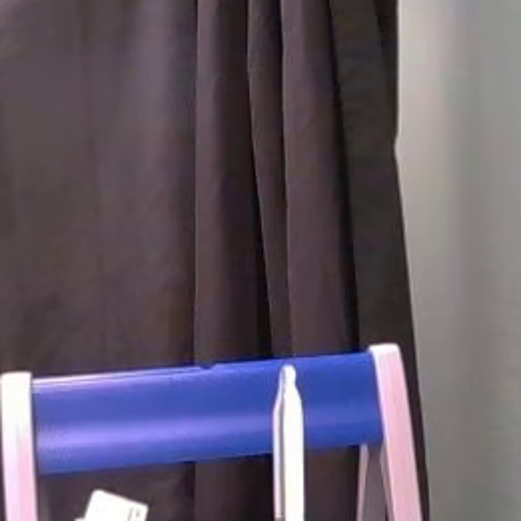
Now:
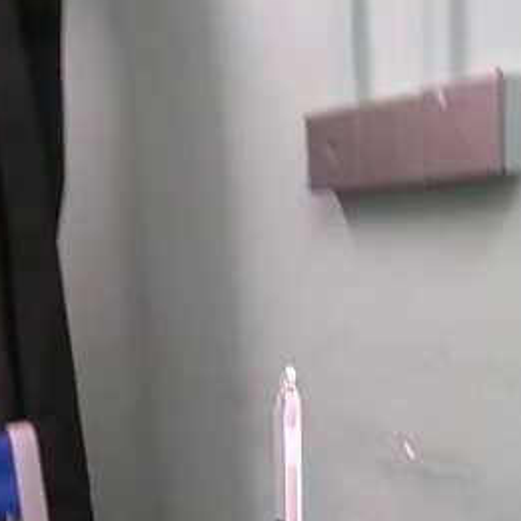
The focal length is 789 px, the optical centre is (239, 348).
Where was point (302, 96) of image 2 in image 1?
out of view
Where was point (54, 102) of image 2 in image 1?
[392, 30]
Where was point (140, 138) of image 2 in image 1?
[482, 70]
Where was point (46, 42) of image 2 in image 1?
out of view
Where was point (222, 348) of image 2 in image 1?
out of view
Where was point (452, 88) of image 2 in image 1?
out of view
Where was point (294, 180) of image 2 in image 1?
out of view
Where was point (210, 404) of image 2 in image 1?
out of view
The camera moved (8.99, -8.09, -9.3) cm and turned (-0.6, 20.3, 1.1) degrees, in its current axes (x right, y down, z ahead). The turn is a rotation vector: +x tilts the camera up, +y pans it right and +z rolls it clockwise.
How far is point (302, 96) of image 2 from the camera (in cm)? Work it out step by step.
Match in image 1: out of view, so can't triangulate
Depth ≈ 94.9 cm
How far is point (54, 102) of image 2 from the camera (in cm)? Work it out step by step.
Match in image 1: (392, 30)
Lens distortion: small
Without the rotation = (392, 30) rotated by (0.6, -20.3, -1.1) degrees = (103, 21)
Disparity in y = 21 − 102 = -81 px
Pixels from centre = 21 − 348 = -327 px
Depth = (focal length × move down − pixels from centre × move ahead) ÷ disparity = (789 × (-8.09) − (-327) × (-9.3)) ÷ (-81) = (-6383.01 − 3041.1) ÷ (-81) = -9424.11 ÷ (-81) = 116.3 cm
